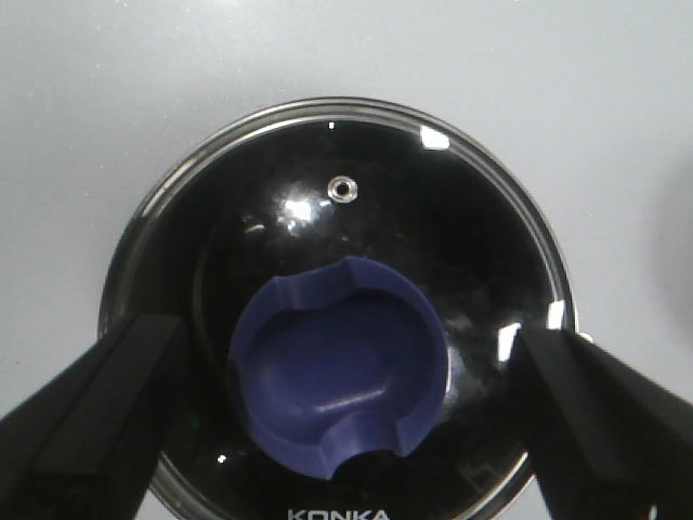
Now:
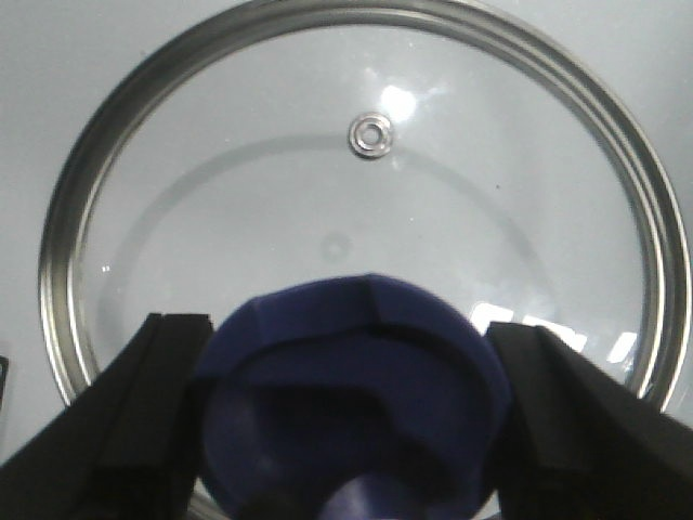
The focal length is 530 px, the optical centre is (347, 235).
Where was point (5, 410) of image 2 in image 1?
out of view
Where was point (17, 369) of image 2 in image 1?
out of view
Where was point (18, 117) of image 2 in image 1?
out of view
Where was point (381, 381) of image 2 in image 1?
moved
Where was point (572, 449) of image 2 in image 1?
on the gripper
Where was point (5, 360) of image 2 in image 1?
out of view
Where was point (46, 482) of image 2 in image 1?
on the gripper
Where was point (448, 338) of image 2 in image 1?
on the gripper
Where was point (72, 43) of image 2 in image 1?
out of view
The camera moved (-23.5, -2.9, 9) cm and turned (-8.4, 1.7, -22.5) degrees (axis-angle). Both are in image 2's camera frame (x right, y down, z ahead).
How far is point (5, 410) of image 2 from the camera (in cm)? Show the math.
Same point in image 1: out of view, so can't triangulate
Depth ≈ 19.8 cm
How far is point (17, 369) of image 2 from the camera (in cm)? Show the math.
Same point in image 1: out of view, so can't triangulate
Depth ≈ 19.6 cm
